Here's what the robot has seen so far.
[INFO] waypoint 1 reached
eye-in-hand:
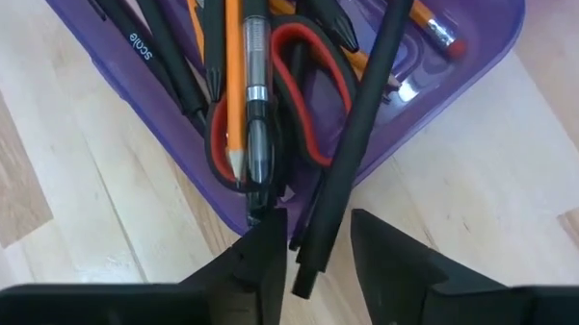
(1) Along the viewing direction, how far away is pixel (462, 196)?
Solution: 143mm.
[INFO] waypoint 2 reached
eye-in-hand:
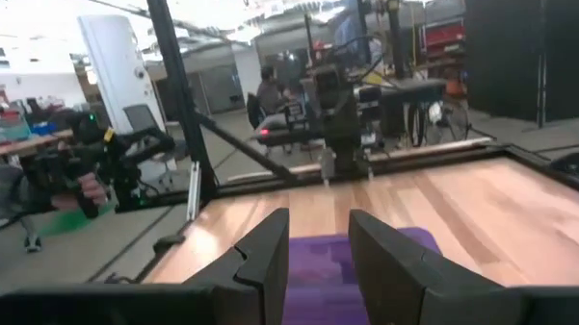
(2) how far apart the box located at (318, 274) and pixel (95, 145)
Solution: 641mm.
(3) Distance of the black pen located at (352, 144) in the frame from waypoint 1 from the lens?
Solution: 115mm.
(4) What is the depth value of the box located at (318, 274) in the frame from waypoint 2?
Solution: 393mm.
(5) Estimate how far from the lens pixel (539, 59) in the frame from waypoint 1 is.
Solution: 137mm.
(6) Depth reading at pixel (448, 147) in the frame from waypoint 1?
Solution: 145mm.
